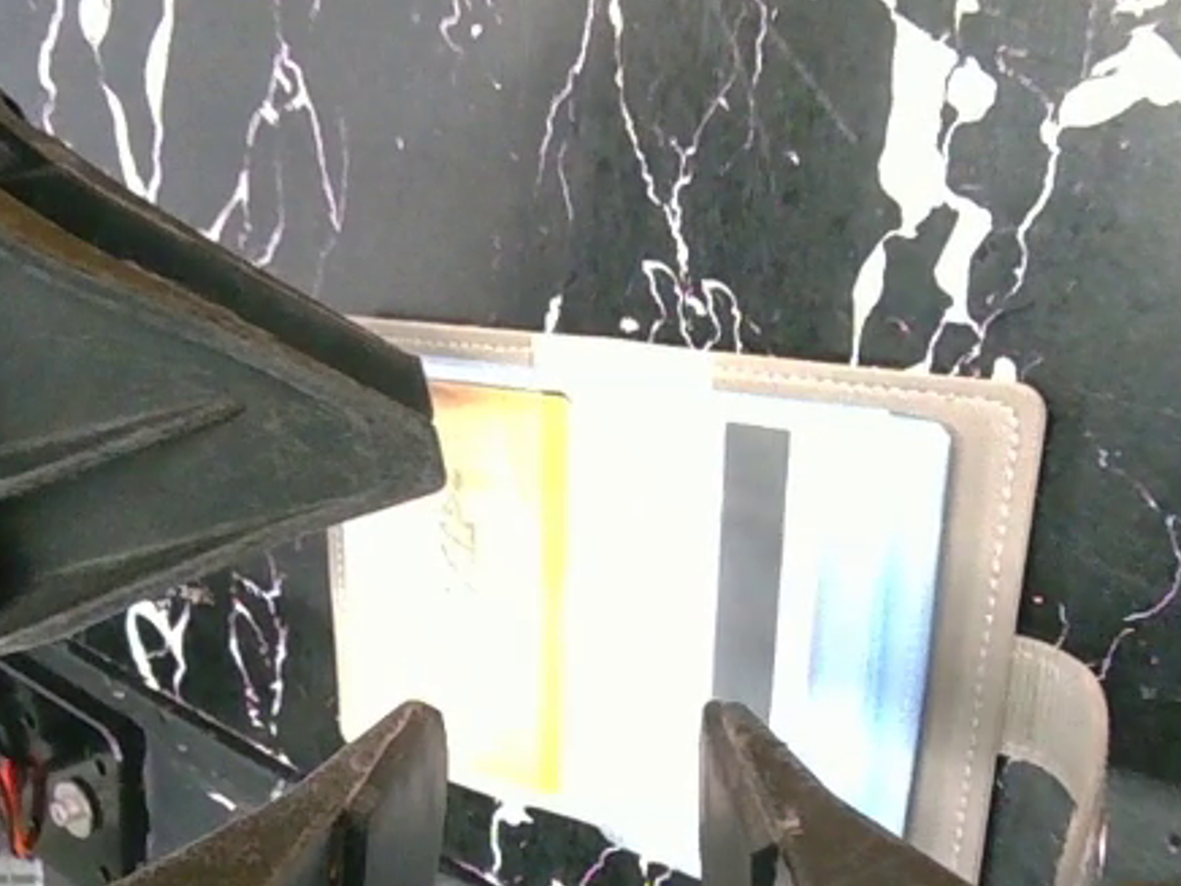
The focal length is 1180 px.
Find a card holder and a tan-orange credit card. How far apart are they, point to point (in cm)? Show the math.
Card holder: pixel (1017, 711), depth: about 19.9 cm
Tan-orange credit card: pixel (459, 556), depth: about 24.9 cm
Difference across the image: about 10.5 cm
Depth difference = 24.9 - 19.9 = 5.0 cm
Distance = sqrt(difference across the image^2 + depth difference^2) = sqrt(10.5^2 + 5.0^2) = 11.6 cm
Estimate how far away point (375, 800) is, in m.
0.108
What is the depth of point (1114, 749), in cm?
19.2
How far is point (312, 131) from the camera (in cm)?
25.9
